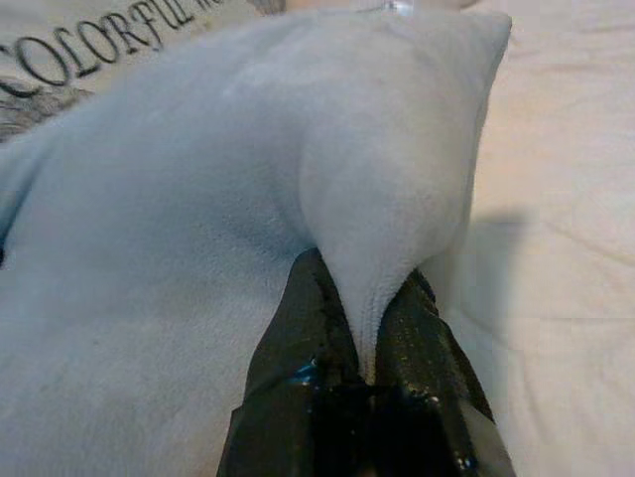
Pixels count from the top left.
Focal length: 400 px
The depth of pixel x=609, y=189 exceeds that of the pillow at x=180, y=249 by 23 centimetres.
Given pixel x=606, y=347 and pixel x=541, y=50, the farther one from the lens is pixel x=541, y=50.
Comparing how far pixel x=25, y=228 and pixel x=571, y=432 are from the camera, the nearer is pixel x=25, y=228.
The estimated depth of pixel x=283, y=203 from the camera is 10 centimetres.
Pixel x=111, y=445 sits 8 centimetres from the camera.
